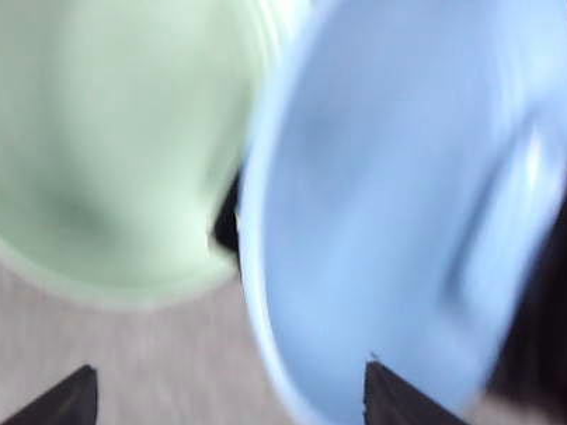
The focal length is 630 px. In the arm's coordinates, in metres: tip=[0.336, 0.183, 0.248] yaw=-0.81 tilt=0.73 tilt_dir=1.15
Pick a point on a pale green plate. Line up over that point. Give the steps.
Pale green plate: at (101, 38)
Where the gripper would land: (322, 405)
Error right in the image: about -0.097 m
Error up in the image: about 0.162 m
Image right, in the arm's axes = (cos(yaw), sin(yaw)) = (cos(-0.81), sin(-0.81)) = (0.689, -0.724)
Image up, in the arm's axes = (-sin(yaw), cos(yaw)) = (0.724, 0.689)
Move = error right * image right + error up * image up = -0.097 * (0.689, -0.724) + 0.162 * (0.724, 0.689) = (0.050, 0.182) m
Goal = tip + move = (0.336, 0.183) + (0.050, 0.182) = (0.386, 0.365) m
Length of the move = sqrt(0.050^2 + 0.182^2) = 0.189 m
Already lined up (within 0.02 m)? 0.189 >= 0.02, so no
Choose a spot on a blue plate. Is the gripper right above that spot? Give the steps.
Blue plate: at (414, 150)
Where the gripper would land: (322, 405)
Error right in the image: about 0.036 m
Error up in the image: about 0.108 m
Image right, in the arm's axes = (cos(yaw), sin(yaw)) = (cos(-0.81), sin(-0.81)) = (0.689, -0.724)
Image up, in the arm's axes = (-sin(yaw), cos(yaw)) = (0.724, 0.689)
Move = error right * image right + error up * image up = 0.036 * (0.689, -0.724) + 0.108 * (0.724, 0.689) = (0.103, 0.048) m
Goal = tip + move = (0.336, 0.183) + (0.103, 0.048) = (0.439, 0.231) m
Length of the move = sqrt(0.103^2 + 0.048^2) = 0.114 m
Lined up (within 0.02 m)? 0.114 >= 0.02, so no
